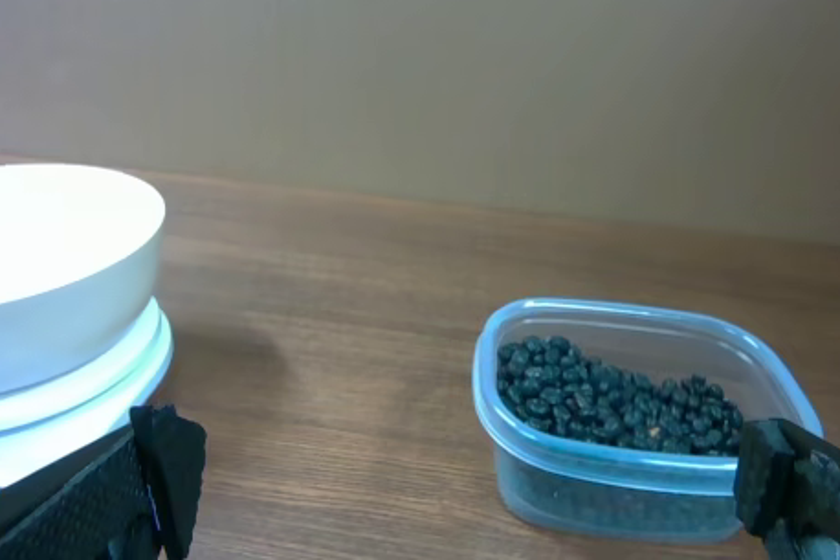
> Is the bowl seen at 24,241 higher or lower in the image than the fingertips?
The bowl seen at 24,241 is higher in the image.
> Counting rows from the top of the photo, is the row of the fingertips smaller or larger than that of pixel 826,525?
The row number is smaller for the fingertips.
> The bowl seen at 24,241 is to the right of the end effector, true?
no
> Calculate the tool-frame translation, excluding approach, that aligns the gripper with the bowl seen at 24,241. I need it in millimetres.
The gripper should go 280 millimetres to the left and 89 millimetres down.
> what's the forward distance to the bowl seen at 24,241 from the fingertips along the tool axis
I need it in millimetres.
258 millimetres ahead.
